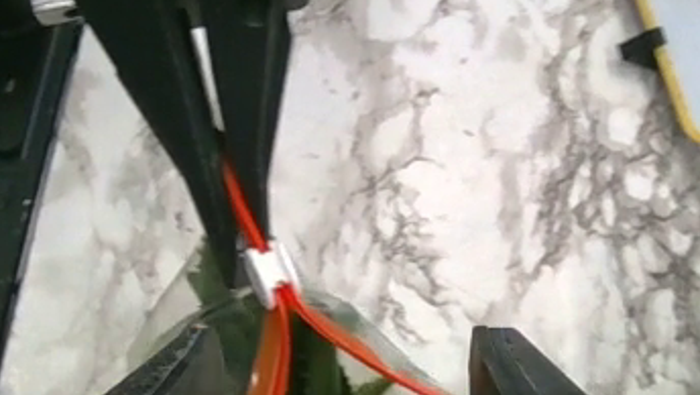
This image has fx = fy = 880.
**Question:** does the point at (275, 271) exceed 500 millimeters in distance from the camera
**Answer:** Nope.

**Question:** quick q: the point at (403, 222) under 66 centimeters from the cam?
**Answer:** Yep.

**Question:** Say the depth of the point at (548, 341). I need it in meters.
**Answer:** Approximately 0.505 meters.

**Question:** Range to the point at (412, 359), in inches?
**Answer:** Approximately 19.1 inches.

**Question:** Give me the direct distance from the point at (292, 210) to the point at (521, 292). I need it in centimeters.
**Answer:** Approximately 14.3 centimeters.

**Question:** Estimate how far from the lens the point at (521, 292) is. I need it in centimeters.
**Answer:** Approximately 51.6 centimeters.

